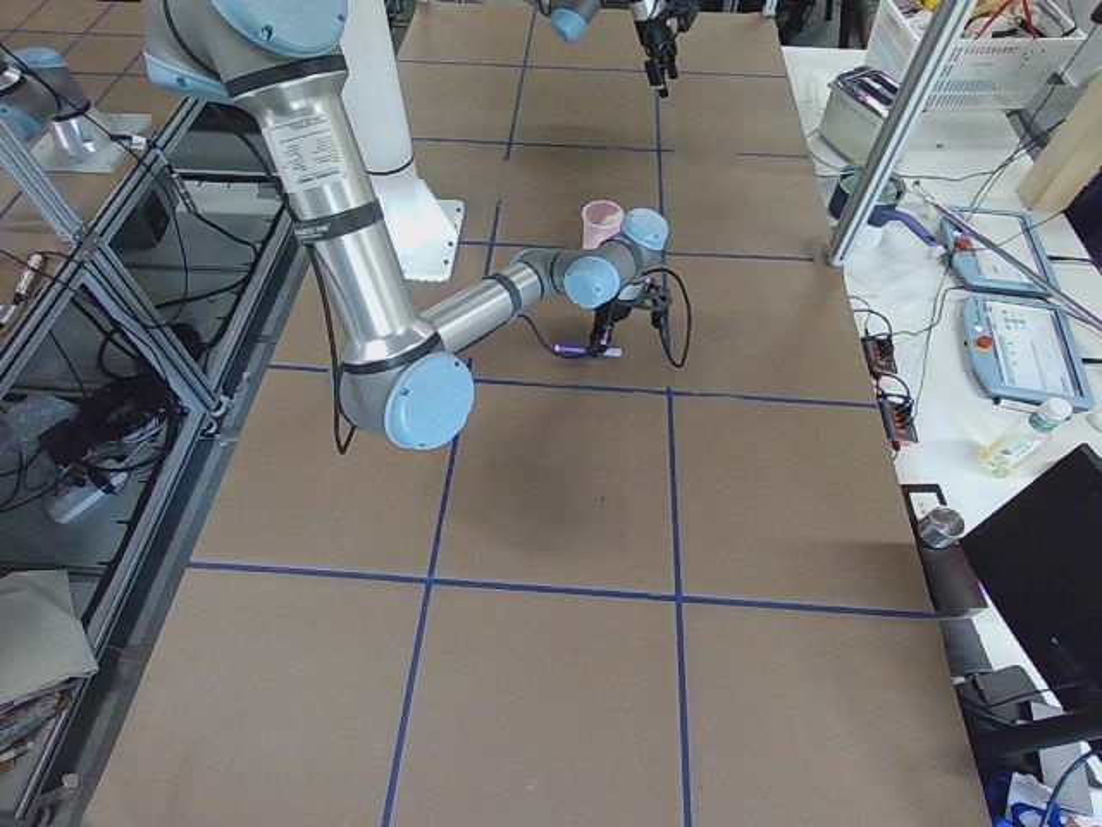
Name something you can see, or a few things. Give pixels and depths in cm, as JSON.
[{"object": "silver toaster", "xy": [860, 100], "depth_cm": 174.1}, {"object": "wooden board", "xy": [1073, 152], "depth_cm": 158.8}, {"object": "dark blue pot with lid", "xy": [885, 211], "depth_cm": 162.9}, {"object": "small metal cup", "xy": [941, 528], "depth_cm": 108.8}, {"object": "white plastic crate", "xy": [1004, 52], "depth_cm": 184.6}, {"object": "aluminium frame post", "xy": [903, 128], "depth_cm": 115.4}]
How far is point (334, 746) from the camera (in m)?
0.888
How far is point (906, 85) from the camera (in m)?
1.113
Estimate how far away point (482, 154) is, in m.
1.691
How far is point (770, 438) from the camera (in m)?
1.184
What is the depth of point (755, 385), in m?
1.249
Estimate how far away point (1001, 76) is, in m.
1.900
